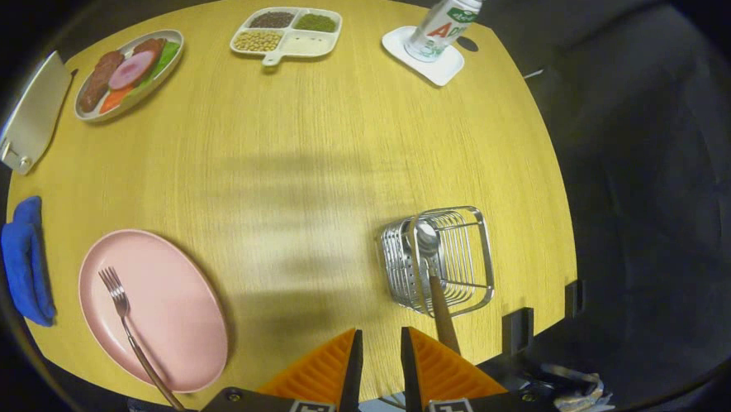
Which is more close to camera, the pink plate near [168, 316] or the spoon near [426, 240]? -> The pink plate is in front.
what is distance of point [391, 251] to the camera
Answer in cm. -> The camera is 27 cm from point [391, 251].
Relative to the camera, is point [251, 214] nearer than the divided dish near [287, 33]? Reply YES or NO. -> YES.
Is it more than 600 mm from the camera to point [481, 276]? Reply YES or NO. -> NO.
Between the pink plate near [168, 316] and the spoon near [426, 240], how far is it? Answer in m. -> Looks like 0.32 m.
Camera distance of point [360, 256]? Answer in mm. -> Roughly 291 mm from the viewpoint.
